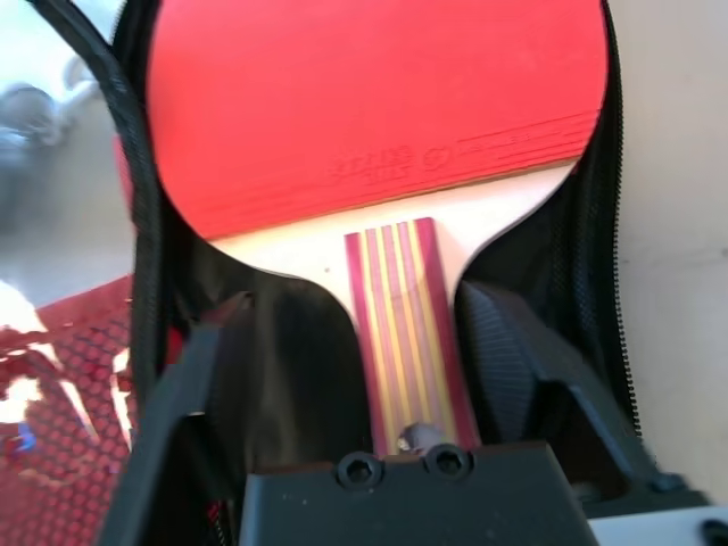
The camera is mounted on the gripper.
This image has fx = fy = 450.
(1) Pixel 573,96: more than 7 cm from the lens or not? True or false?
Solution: True
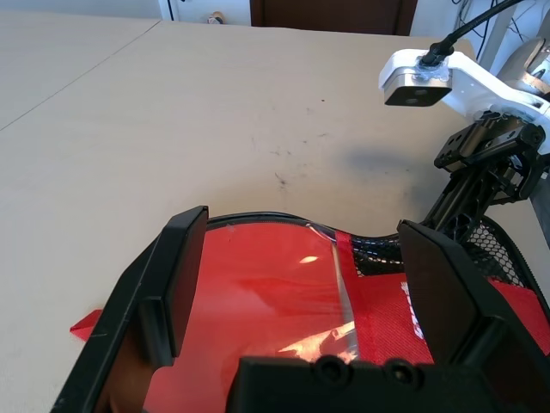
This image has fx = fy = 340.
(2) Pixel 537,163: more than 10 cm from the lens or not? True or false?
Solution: True
